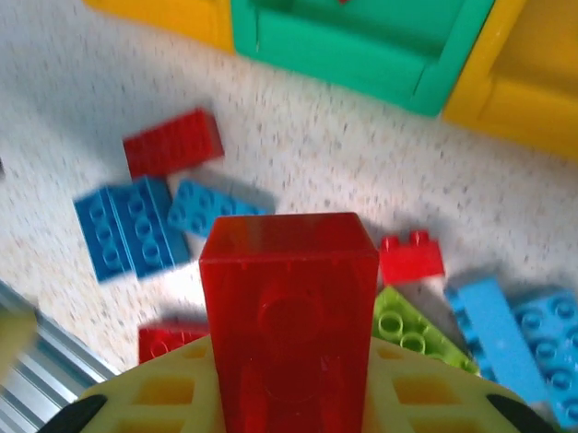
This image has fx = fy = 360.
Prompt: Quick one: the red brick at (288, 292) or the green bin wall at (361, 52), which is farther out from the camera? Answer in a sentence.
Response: The green bin wall is more distant.

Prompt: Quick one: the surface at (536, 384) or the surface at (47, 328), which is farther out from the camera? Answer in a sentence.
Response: The surface at (47, 328) is more distant.

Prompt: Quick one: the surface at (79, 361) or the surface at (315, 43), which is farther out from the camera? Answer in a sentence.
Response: The surface at (79, 361) is more distant.

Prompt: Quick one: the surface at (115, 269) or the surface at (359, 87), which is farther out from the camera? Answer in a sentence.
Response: The surface at (115, 269) is more distant.

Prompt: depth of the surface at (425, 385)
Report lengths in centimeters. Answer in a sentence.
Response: The surface at (425, 385) sits about 6.7 cm away.

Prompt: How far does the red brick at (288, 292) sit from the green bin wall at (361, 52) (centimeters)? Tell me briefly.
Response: Best guess: 15.7 cm.

